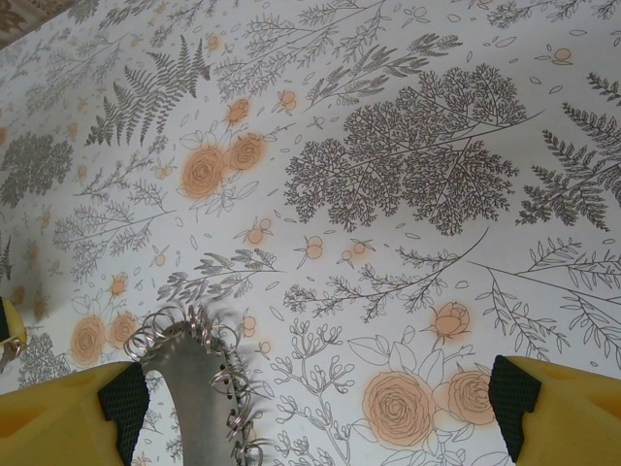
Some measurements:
<question>Of point (604, 28) and point (199, 355), which one is farther from the camera?</question>
<answer>point (199, 355)</answer>
<question>Of point (212, 227) and point (89, 95), which one is farther from the camera?</question>
<answer>point (89, 95)</answer>
<question>So how far away from us is point (342, 149) in this picture?</question>
<answer>25.7 cm</answer>
<question>Work out how far point (199, 355) is from point (604, 28).</question>
<answer>31.7 cm</answer>
<question>What's the range from the camera to point (308, 184)?</question>
<answer>26.1 cm</answer>
<question>Find the distance between point (362, 120) and the camera.</question>
<answer>25.5 cm</answer>
